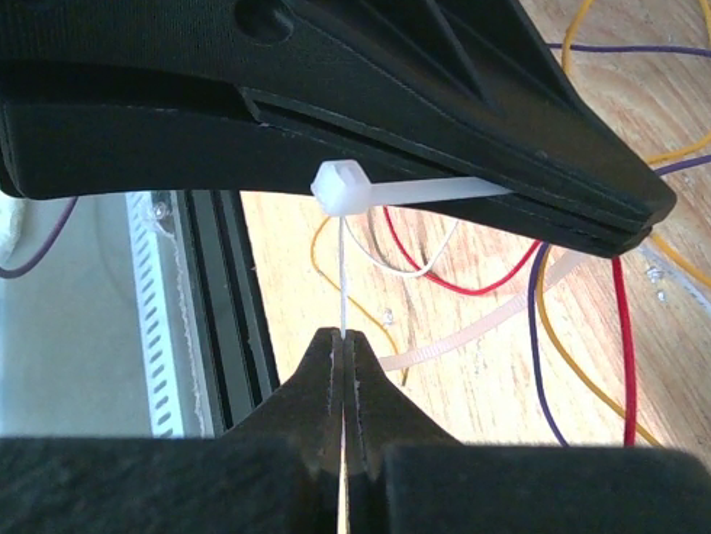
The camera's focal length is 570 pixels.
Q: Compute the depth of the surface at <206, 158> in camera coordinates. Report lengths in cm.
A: Approximately 11.0 centimetres
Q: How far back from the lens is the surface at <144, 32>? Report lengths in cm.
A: Approximately 9.1 centimetres
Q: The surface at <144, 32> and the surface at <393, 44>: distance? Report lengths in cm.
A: Approximately 5.0 centimetres
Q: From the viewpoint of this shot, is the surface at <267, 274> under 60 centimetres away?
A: Yes
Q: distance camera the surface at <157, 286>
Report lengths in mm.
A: Approximately 402 millimetres
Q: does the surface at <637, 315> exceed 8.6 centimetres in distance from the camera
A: Yes
